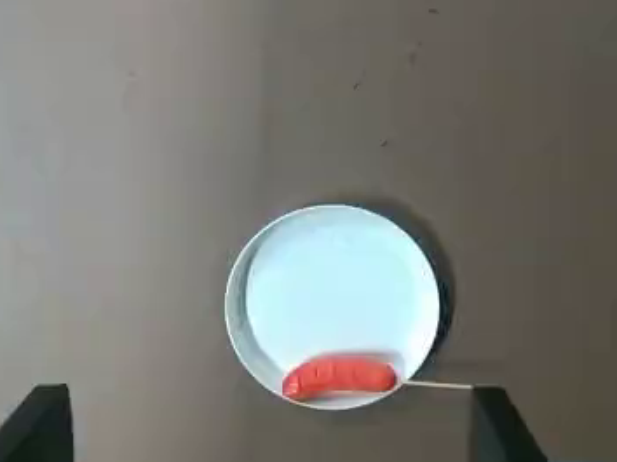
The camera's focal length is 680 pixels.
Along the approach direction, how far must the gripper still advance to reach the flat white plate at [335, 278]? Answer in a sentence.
The gripper's remaining advance to be level with the flat white plate at [335, 278] is 16.7 inches.

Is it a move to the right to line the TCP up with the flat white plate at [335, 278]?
yes

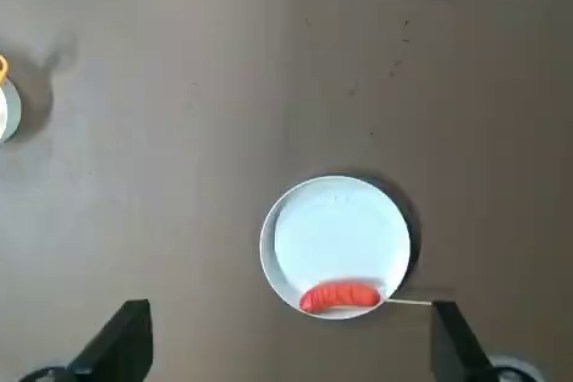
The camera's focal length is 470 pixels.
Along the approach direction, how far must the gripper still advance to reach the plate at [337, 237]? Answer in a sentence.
The gripper's remaining advance to be level with the plate at [337, 237] is 16.7 inches.

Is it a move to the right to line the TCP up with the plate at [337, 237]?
yes

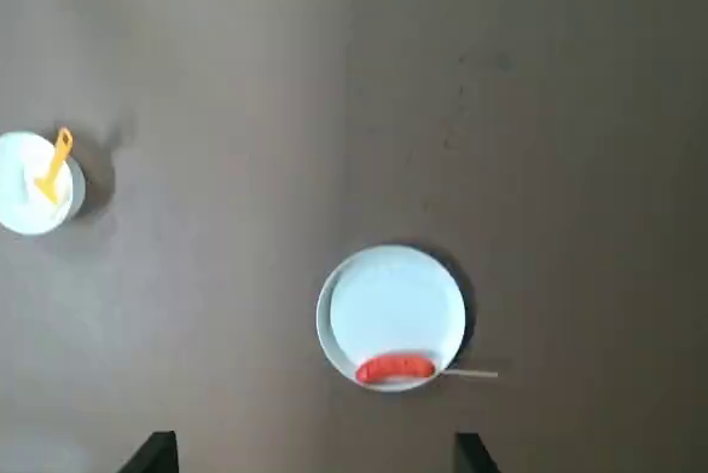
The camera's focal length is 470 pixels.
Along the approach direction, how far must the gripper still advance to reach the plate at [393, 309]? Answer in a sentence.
The gripper's remaining advance to be level with the plate at [393, 309] is 17.1 inches.

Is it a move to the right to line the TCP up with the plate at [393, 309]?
yes

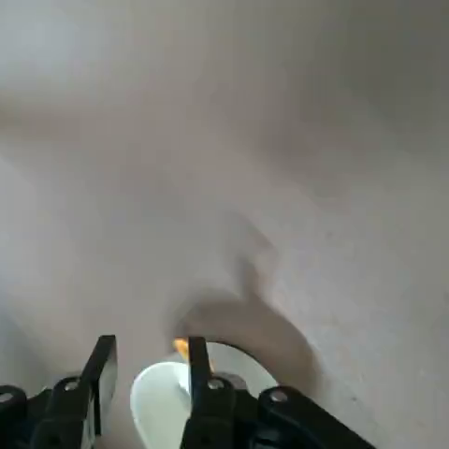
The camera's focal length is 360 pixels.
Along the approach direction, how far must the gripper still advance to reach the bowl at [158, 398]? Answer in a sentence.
The gripper's remaining advance to be level with the bowl at [158, 398] is 4.5 inches.

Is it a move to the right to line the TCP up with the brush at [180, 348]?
yes

